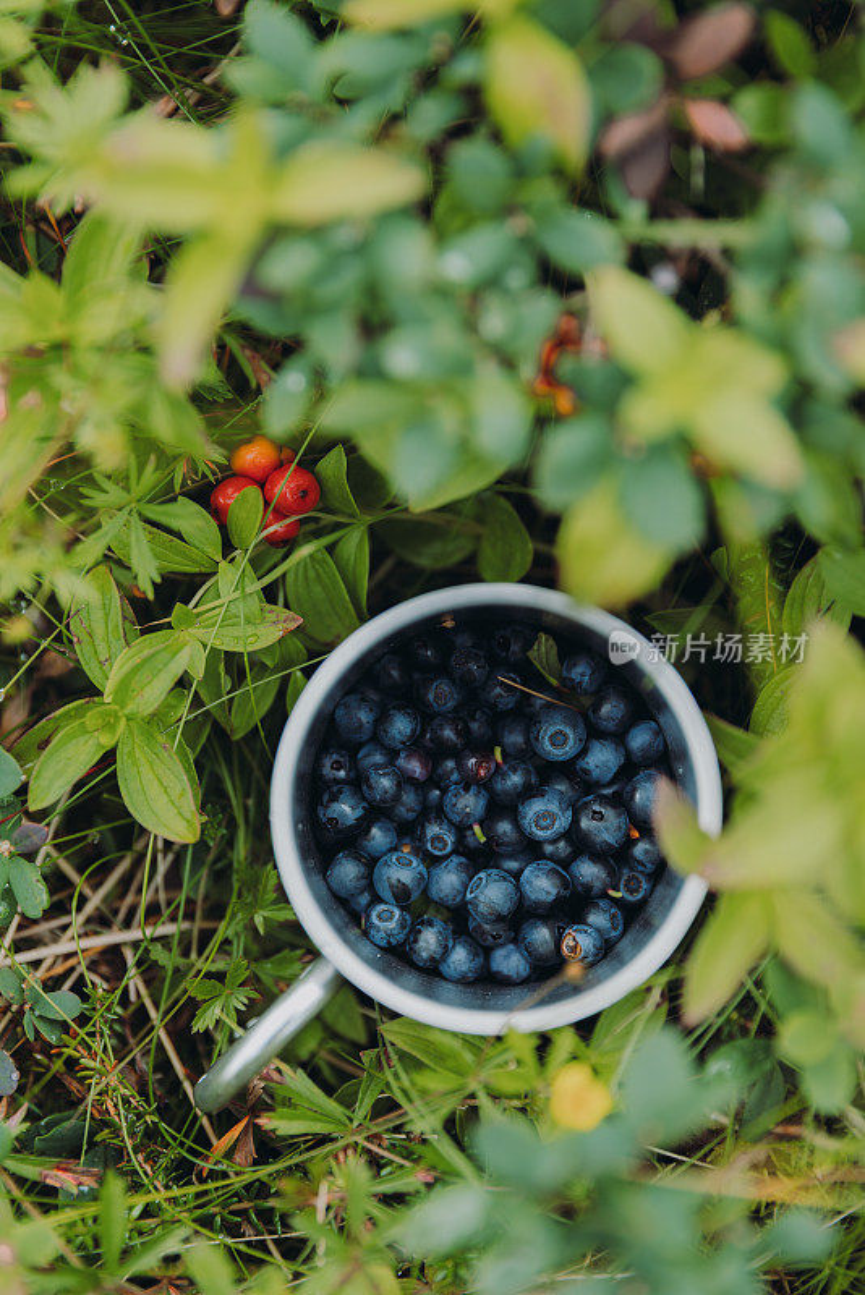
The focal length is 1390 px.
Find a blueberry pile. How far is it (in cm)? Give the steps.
Pixel: (488, 805)
Edges: (391, 649), (588, 963)
Size in pixels = √((588 - 391)² + (963 - 649)²) = 371 px
Real size ≈ 7.4 cm
Depth = focal length · real size / size in pixels = 1390 · 7.4 / 371 = 27.7 cm
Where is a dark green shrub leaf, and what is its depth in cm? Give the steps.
Pixel: (156, 782)
Edges: (128, 722), (185, 840)
Size in pixels = √((185 - 128)² + (840 - 722)²) = 131 px
Real size ≈ 2.5 cm
Depth = focal length · real size / size in pixels = 1390 · 2.5 / 131 = 26.5 cm
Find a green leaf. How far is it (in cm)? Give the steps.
Pixel: (536, 89)
Edges: (499, 23), (580, 169)
Size in pixels = √((580 - 499)² + (169 - 23)²) = 167 px
Real size ≈ 2.2 cm
Depth = focal length · real size / size in pixels = 1390 · 2.2 / 167 = 18.3 cm
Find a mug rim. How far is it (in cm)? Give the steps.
Pixel: (332, 936)
Edges: (472, 583), (504, 1027)
Size in pixels = √((504 - 472)² + (1027 - 583)²) = 445 px
Real size ≈ 8.3 cm
Depth = focal length · real size / size in pixels = 1390 · 8.3 / 445 = 25.9 cm
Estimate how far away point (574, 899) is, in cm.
27.7
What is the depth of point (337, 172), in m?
0.17
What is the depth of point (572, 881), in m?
0.27
